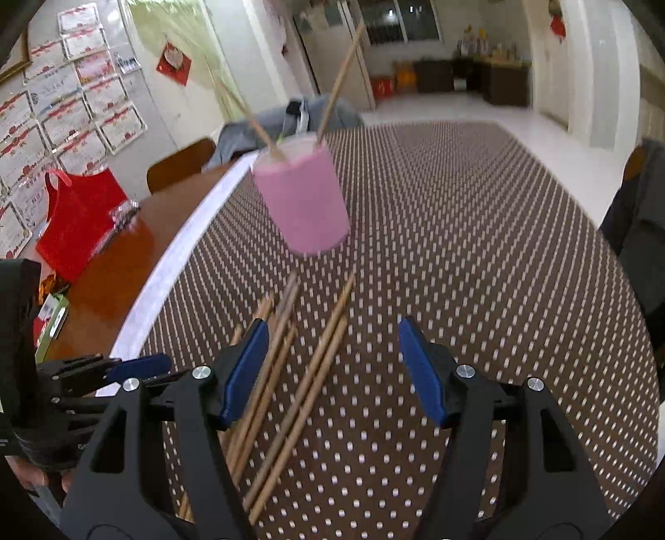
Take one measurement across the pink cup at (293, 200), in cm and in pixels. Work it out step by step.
True size ~ 7.8 cm
Opposite edges: (269, 212), (338, 179)
Size in pixels = sqrt((338 - 269)**2 + (212 - 179)**2) = 76 px
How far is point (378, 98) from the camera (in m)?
3.655
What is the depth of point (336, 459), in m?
0.133
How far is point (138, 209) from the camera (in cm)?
69.7
